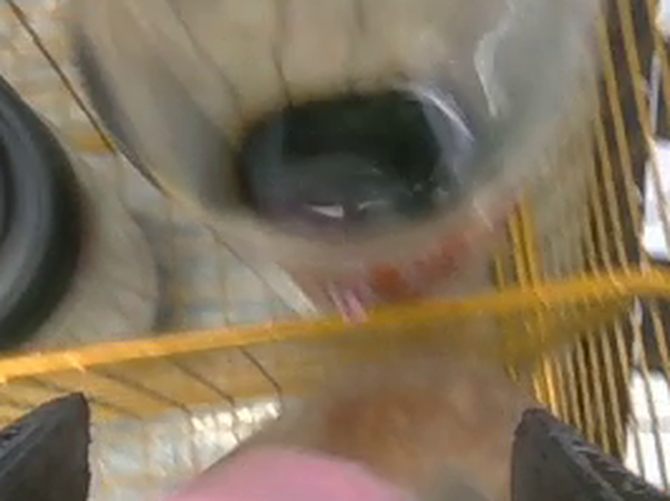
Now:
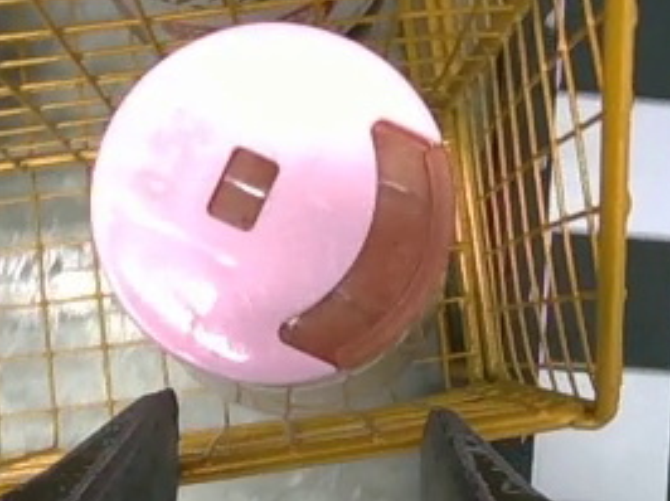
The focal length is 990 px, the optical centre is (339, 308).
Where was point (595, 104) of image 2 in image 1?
[666, 386]
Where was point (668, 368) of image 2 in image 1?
out of view
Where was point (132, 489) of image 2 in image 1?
on the gripper
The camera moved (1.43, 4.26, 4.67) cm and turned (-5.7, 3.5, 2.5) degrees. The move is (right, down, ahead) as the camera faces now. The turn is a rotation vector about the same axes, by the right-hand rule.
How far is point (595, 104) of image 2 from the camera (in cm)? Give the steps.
Match in image 1: (666, 386)
Lens distortion: small
Without the rotation = (666, 386) rotated by (5.7, -3.5, -2.5) degrees = (600, 274)
Parallax in y = 274 − 104 = 170 px
Pixels from centre = 274 − 308 = -34 px
Depth = (focal length × move down − pixels from centre × move ahead) / parallax = (990 × 4.26 − (-34) × 4.67) / 170 = (4217.4 − (-158.78)) / 170 = 4376.18 / 170 = 25.7 cm
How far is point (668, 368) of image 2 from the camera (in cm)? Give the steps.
Match in image 1: out of view, so can't triangulate
Depth ≈ 25.7 cm
